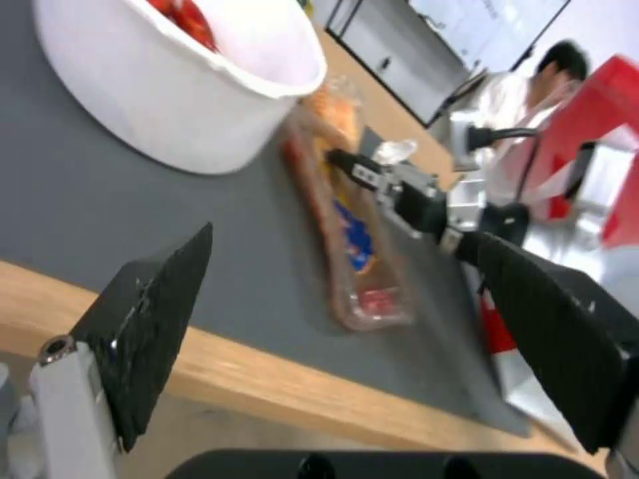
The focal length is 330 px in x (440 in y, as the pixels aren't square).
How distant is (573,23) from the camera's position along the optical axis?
9.362ft

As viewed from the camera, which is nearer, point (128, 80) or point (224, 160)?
point (128, 80)

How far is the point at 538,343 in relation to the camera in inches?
3.47

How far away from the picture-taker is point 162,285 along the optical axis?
8.7 cm

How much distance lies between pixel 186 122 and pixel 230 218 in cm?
7.1

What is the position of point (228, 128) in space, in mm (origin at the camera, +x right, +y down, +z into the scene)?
(-64, -62, 235)

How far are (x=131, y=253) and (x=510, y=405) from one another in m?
0.423

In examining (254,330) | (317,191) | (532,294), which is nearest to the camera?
(532,294)

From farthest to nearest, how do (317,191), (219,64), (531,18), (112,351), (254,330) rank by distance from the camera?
(531,18), (317,191), (254,330), (219,64), (112,351)

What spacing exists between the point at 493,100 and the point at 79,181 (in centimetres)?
220.0

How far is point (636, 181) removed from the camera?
0.318 m

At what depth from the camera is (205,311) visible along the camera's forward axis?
21.7 centimetres

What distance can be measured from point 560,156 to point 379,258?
243 mm

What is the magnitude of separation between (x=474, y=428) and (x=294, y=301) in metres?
0.213

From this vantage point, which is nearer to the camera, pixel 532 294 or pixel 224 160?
pixel 532 294

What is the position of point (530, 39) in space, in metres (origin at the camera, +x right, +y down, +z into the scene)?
(1.957, -1.394, 2.938)

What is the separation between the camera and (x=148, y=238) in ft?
0.711

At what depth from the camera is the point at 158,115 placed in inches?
8.44

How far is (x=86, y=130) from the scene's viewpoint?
22.3cm

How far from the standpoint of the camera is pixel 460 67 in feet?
10.302

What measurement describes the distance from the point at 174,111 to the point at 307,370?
0.542ft

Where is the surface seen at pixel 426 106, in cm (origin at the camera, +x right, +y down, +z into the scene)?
(113.8, -106.1, 335.7)

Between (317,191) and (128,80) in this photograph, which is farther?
(317,191)
